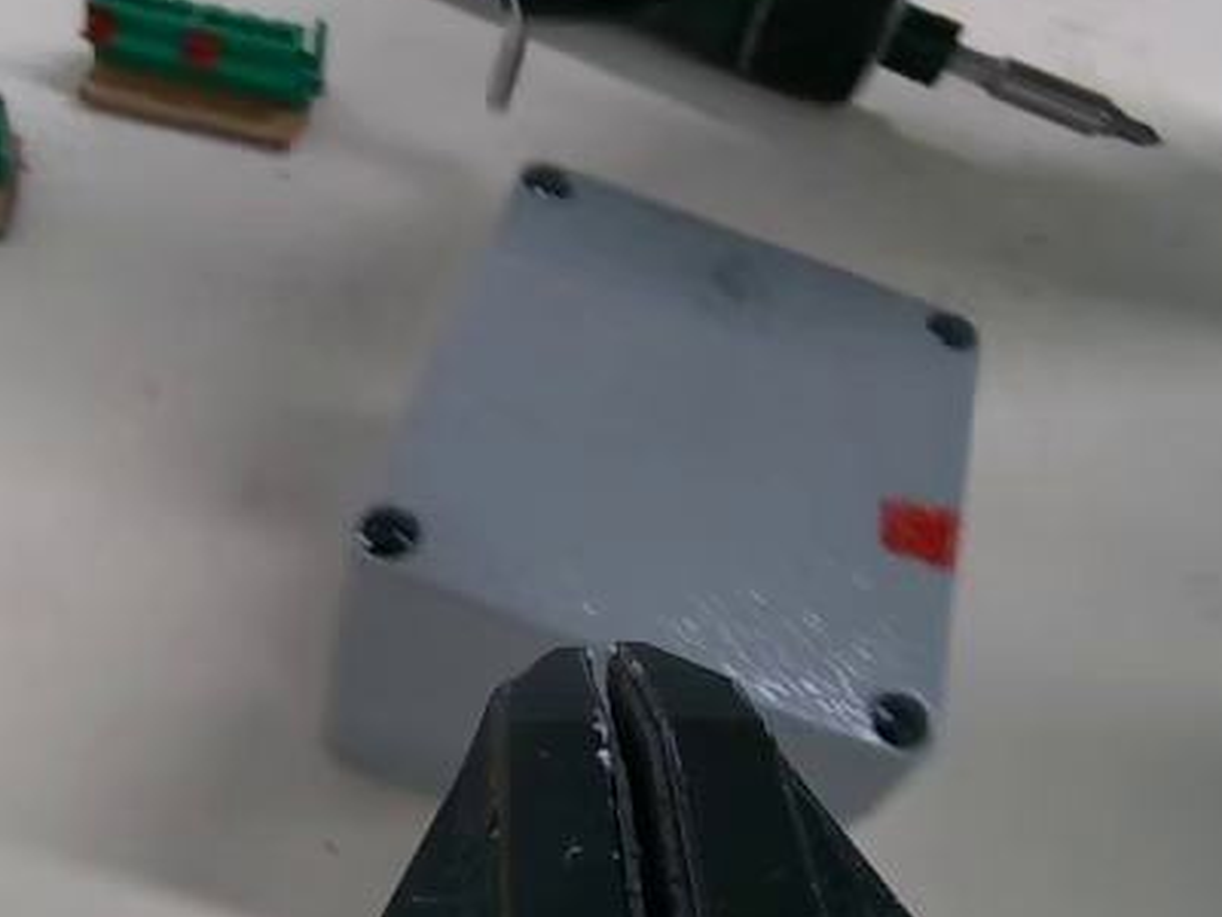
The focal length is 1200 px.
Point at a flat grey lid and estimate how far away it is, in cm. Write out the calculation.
Location: (685, 469)
Endpoints: (439, 355), (952, 551)
Size in pixels = √((952 − 439)² + (551 − 355)²) = 549 px
Actual size ≈ 6.8 cm
Depth = focal length × actual size / size in pixels = 1200 × 6.8 / 549 = 14.9 cm
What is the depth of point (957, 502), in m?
0.153
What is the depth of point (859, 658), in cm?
13.6
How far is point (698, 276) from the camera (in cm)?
16.4
